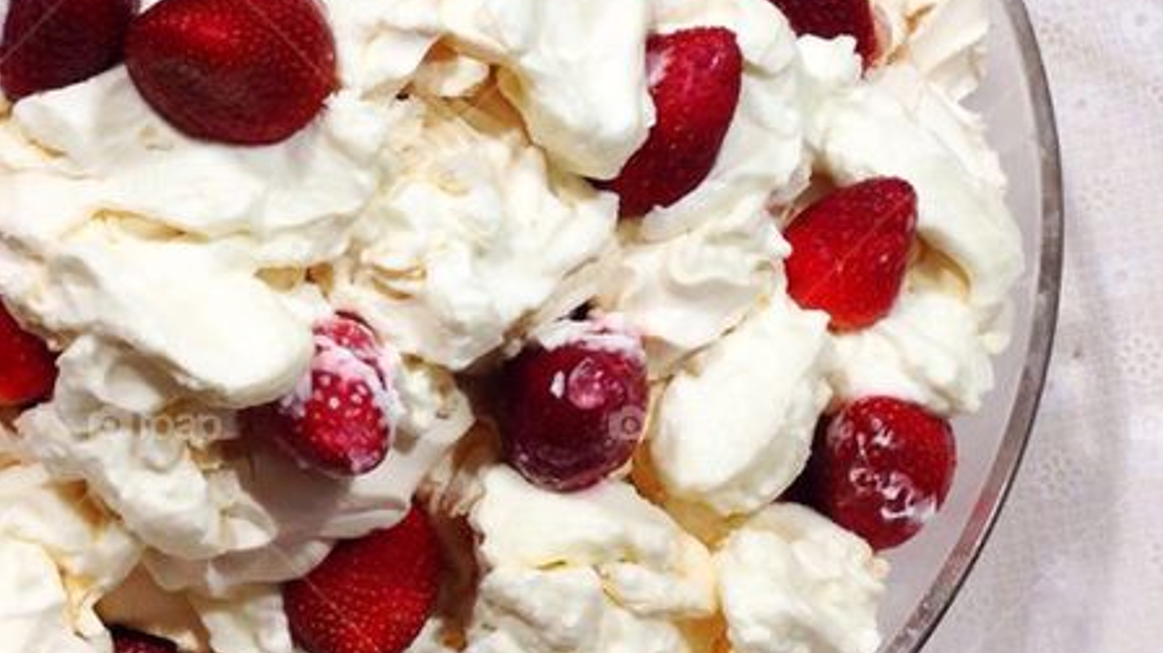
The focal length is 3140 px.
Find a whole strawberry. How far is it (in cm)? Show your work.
Location: (235, 58)
Edge pixels: (128, 55), (336, 58)
Apparent span = √((336 − 128)² + (58 − 55)²) = 208 px
Real span ≈ 3.1 cm
Depth = focal length × real span / apparent span = 3140 × 3.1 / 208 = 46.8 cm
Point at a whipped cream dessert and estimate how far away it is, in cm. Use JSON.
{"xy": [261, 266], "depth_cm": 46.9}
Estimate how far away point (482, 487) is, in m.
0.492
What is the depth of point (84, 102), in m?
0.470
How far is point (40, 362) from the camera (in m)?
0.481
